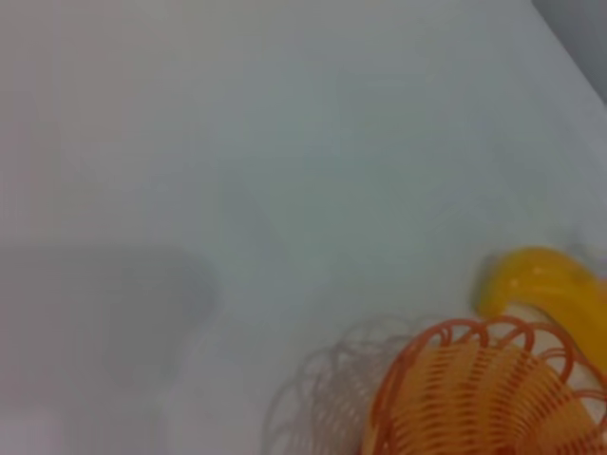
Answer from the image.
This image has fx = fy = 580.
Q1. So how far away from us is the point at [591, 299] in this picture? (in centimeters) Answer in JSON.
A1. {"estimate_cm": 37.1}

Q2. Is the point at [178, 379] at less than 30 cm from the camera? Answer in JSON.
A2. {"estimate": true}

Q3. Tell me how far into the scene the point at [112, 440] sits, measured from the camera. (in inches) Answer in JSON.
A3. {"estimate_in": 7.4}

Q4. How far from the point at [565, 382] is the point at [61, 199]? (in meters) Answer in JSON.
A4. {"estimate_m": 0.254}

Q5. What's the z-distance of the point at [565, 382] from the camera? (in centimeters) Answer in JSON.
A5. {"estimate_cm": 29.8}

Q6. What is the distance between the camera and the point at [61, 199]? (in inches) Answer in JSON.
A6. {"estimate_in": 8.7}

